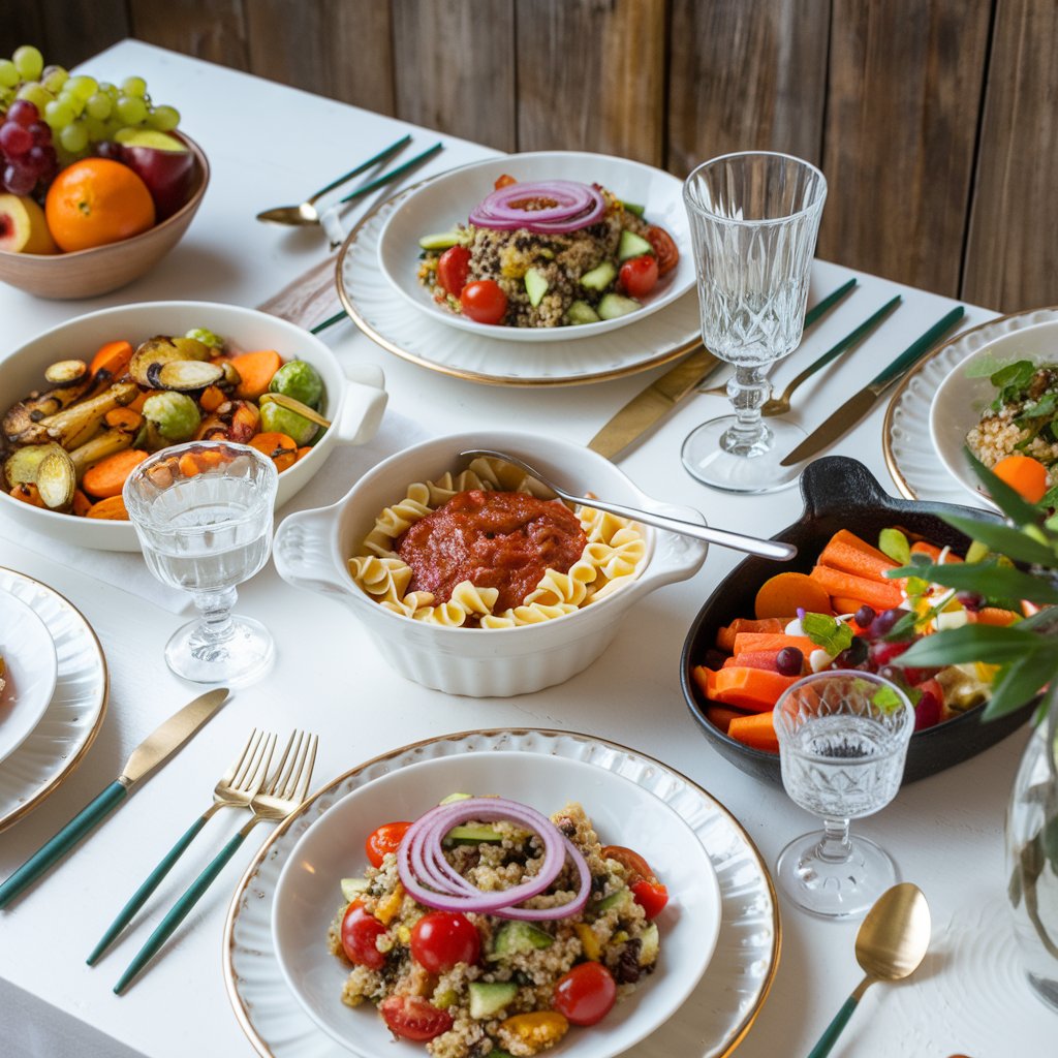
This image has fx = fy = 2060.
- the gold knife @ x=677, y=389 or the cast iron skillet nearer to camera
Options: the cast iron skillet | the gold knife
- the cast iron skillet
- From the camera's point of view, is the silver serving spoon @ x=650, y=516 more than 7 ft away?
Options: Yes | No
- No
- How far are the silver serving spoon @ x=650, y=516 and the gold-rimmed plate @ x=492, y=352 from each other?
Options: 1 ft | 9 ft | 2 ft | 4 ft
- 1 ft
- Hey, which is nearer the camera, the surface at x=43, y=596 or the surface at x=75, y=88?
Options: the surface at x=43, y=596 | the surface at x=75, y=88
- the surface at x=43, y=596
